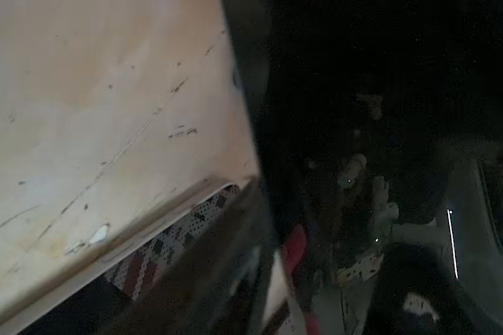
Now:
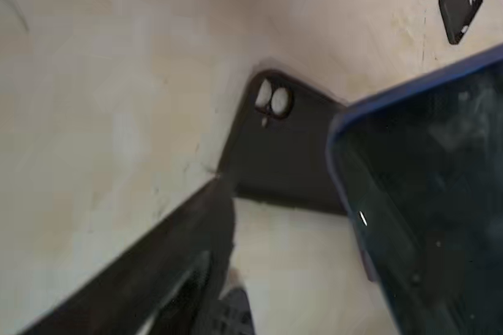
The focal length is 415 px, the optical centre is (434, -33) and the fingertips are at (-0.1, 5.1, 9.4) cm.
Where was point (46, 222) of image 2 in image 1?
[69, 59]
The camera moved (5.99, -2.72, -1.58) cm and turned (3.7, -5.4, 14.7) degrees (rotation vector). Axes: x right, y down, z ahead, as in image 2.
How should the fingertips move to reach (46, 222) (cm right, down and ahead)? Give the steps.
Match in image 1: (69, 59)
Lens distortion: small
Without the rotation = (69, 59) rotated by (-3.7, 5.4, -14.7) degrees = (162, 161)
Shift in x = 162 − 46 = 116 px
Pixels from centre = 162 − 434 = -272 px
Depth = (focal length × move right − pixels from centre × move ahead) ÷ shift = (415 × 5.99 − (-272) × (-1.58)) ÷ 116 = (2485.85 − 429.76) ÷ 116 = 2056.09 ÷ 116 = 17.7 cm
Right of the camera ≈ -16.6 cm
Down from the camera ≈ 10.1 cm
Offset = (right, down, depth) − fingertips = (-16.6, 10.1, 17.7) − (-0.1, 5.1, 9.4) = (-16.5, 5.0, 8.3) cm
Between the fingers? no
